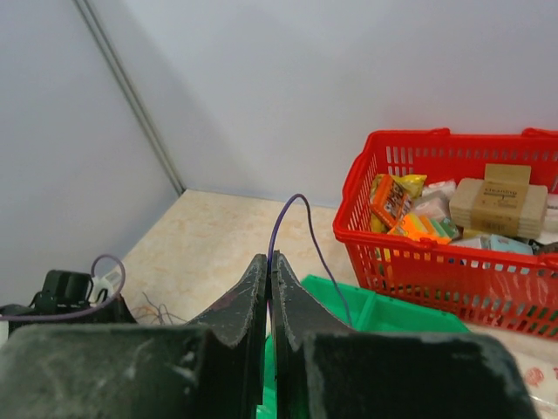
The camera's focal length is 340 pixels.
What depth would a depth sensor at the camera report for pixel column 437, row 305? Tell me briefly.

The depth is 0.620 m.

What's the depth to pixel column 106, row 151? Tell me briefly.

Around 0.968 m.

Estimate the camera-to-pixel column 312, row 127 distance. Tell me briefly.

Around 0.828 m.

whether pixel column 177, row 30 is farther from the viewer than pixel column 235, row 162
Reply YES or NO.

NO.

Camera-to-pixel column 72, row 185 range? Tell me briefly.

Depth: 0.897 m.

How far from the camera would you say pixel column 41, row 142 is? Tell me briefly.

Pixel column 41, row 142 sits about 0.816 m away.

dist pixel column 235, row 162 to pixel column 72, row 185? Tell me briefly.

I'd say 0.442 m.

